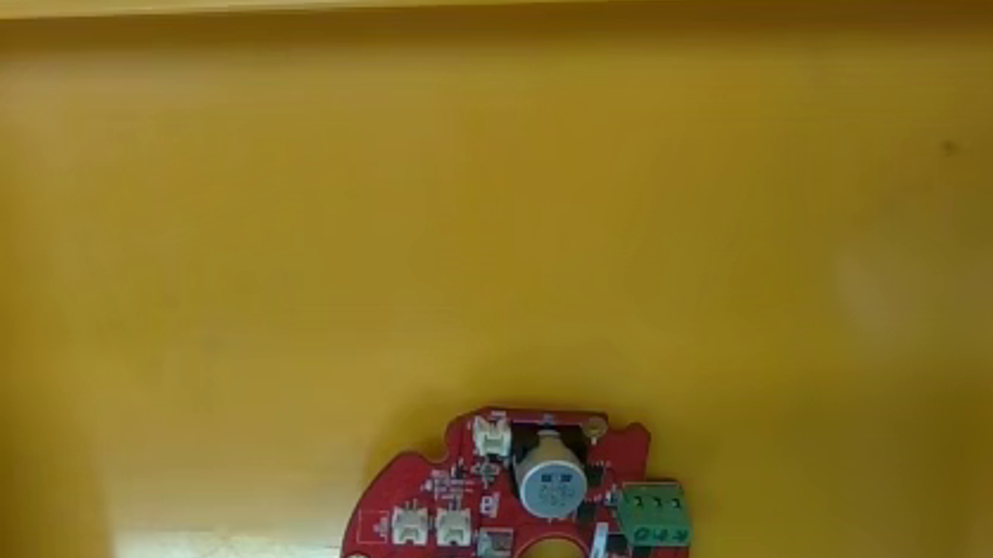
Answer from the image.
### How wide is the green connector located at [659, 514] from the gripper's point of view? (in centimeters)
Approx. 1.8 cm

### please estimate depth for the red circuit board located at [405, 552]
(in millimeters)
Approx. 231 mm

